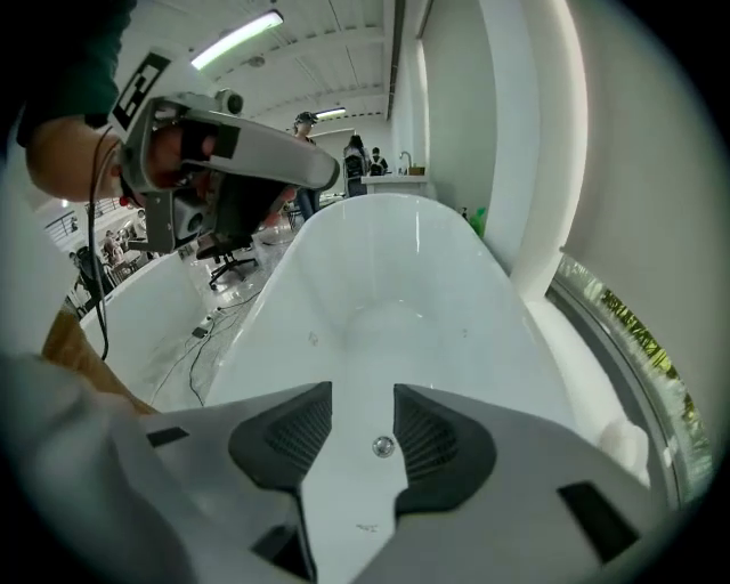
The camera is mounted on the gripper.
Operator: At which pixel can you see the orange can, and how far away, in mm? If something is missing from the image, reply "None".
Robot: None
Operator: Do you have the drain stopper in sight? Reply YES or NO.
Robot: YES.
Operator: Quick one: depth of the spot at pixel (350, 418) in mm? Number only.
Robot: 526
